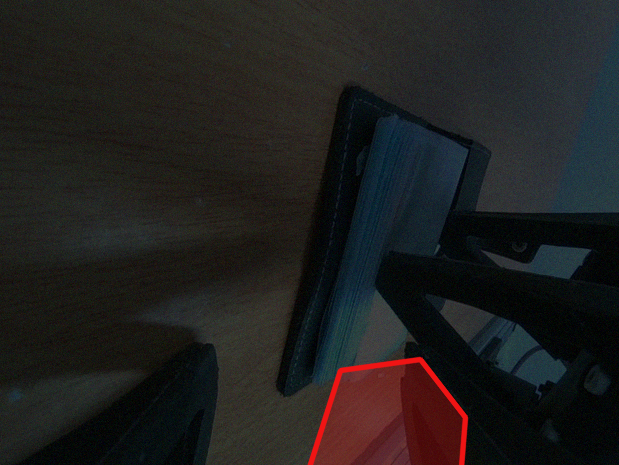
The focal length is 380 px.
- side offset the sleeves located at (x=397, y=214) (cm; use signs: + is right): 3
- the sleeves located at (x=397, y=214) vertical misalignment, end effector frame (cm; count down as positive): -2
